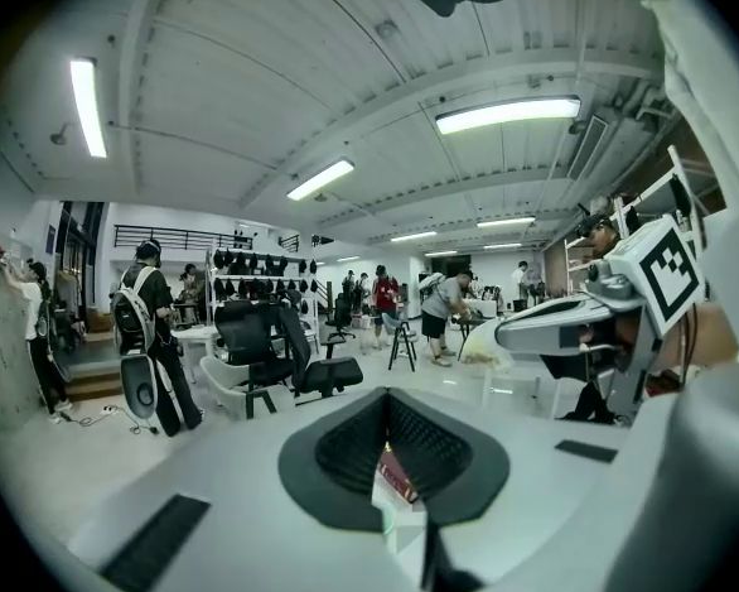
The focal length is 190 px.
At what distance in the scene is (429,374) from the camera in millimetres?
2323

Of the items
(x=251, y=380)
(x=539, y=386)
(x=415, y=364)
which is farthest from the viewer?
(x=415, y=364)

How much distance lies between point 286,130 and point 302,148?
0.980 ft

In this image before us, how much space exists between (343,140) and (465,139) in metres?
1.410

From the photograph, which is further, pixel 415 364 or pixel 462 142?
pixel 415 364

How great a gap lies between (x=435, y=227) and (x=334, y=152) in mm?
3340

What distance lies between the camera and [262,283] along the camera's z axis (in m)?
2.984

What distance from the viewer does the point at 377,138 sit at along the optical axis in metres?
1.752

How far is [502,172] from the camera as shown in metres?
2.121

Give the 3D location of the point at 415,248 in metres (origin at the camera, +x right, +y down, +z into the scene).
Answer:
(1.204, -1.265, 4.801)

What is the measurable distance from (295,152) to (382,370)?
3.074m

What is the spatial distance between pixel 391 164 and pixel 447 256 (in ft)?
10.721

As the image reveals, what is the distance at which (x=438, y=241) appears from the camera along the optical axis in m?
4.697

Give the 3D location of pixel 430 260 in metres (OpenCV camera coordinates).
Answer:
(1.664, -0.967, 4.959)

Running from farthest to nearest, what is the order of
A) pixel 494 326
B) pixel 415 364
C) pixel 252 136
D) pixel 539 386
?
pixel 415 364 → pixel 252 136 → pixel 539 386 → pixel 494 326

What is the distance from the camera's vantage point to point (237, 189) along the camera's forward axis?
8.350 ft

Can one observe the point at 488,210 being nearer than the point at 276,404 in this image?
No

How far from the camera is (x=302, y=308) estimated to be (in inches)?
144.70

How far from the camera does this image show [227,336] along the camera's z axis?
1578 millimetres

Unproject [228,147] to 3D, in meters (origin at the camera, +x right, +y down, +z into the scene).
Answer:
(-1.666, -1.719, 1.582)

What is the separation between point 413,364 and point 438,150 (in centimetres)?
278.1

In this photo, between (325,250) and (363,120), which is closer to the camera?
(363,120)

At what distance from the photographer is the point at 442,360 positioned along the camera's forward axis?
2.590m
